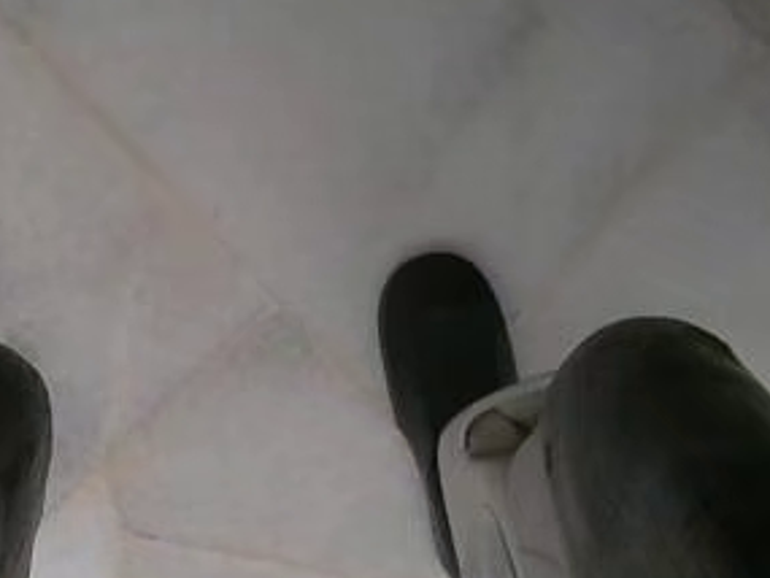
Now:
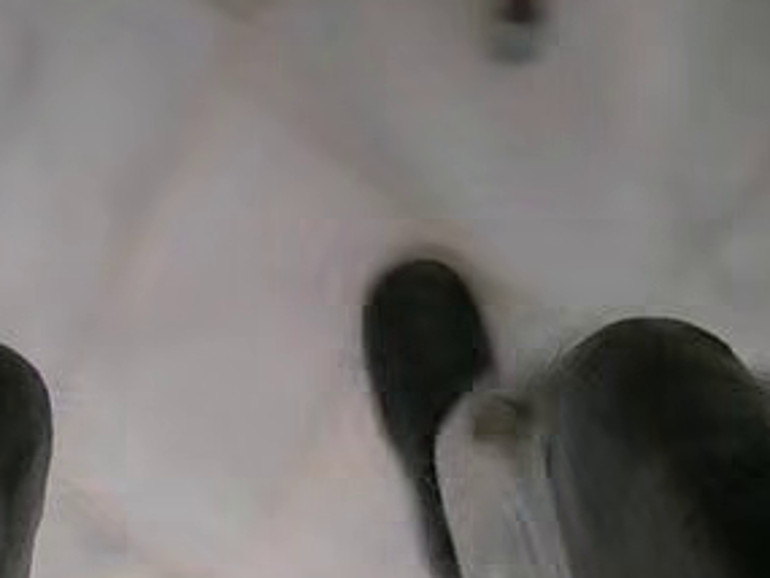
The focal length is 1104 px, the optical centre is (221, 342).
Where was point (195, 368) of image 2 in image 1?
hidden
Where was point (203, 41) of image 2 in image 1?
[715, 53]
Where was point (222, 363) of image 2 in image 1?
hidden
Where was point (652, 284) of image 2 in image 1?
out of view
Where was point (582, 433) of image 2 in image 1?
on the gripper
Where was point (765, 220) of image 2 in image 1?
out of view
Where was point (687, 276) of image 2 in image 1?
out of view
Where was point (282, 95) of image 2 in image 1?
out of view
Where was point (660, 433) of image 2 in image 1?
on the gripper
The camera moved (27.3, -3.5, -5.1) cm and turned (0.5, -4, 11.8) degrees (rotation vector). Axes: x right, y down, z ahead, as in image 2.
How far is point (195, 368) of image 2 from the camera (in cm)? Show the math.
Match in image 1: hidden, so can't triangulate
Depth ≈ 63.0 cm
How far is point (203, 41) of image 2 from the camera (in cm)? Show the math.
Match in image 1: (715, 53)
Lens distortion: small
With the camera's turn undone = (715, 53) rotated by (-0.5, 4, -11.8) degrees = (737, -52)
Disparity in x = 737 - 203 = 534 px
Pixels from centre = 737 - 221 = 516 px
Depth = (focal length × move right - pixels from centre × move ahead) / disparity = (1104 × 27.3 - 516 × (-5.1)) / 534 = (30139.2 - (-2631.6)) / 534 = 32770.8 / 534 = 61.4 cm
